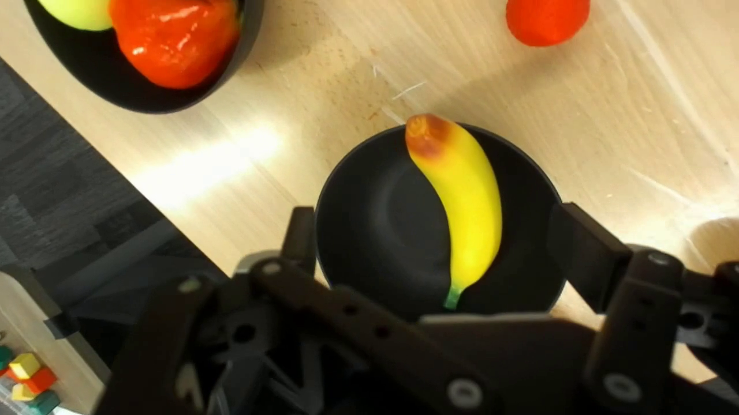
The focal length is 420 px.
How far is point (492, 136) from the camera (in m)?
0.24
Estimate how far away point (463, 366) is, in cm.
7.2
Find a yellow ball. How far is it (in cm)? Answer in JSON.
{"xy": [88, 19], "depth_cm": 28.2}
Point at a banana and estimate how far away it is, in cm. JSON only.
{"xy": [445, 150], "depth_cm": 21.6}
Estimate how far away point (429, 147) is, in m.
0.21
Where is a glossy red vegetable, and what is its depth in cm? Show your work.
Position in the image: (545, 22)
Edges: (507, 23), (584, 23)
Size in pixels = 584 − 507 = 77 px
Actual size ≈ 4.1 cm
Distance from the camera = focal length × actual size ÷ size in pixels = 420 × 4.1 ÷ 77 = 22.4 cm
